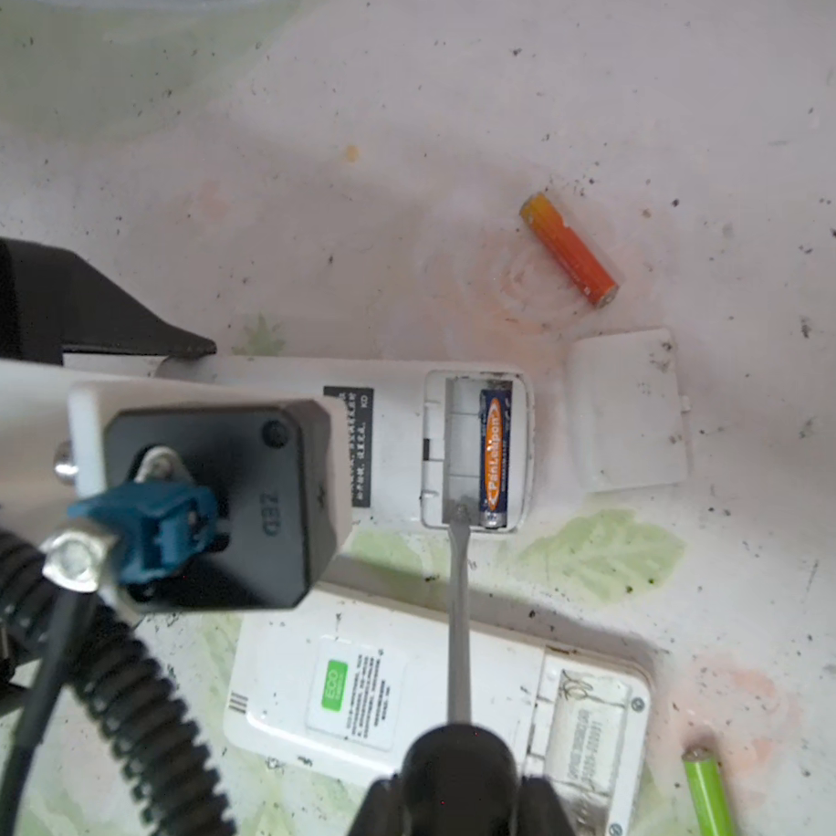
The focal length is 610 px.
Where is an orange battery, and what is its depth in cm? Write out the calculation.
Location: (569, 252)
Endpoints: (528, 201), (609, 300)
Apparent size = √((609 − 528)² + (300 − 201)²) = 128 px
Actual size ≈ 4.3 cm
Distance = focal length × actual size ÷ apparent size = 610 × 4.3 ÷ 128 = 20.5 cm
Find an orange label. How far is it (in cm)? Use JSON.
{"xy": [494, 450], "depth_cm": 20.1}
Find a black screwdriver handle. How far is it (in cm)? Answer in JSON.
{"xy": [456, 783], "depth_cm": 8.4}
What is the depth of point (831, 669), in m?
0.19
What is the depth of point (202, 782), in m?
0.08
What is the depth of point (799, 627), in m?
0.20
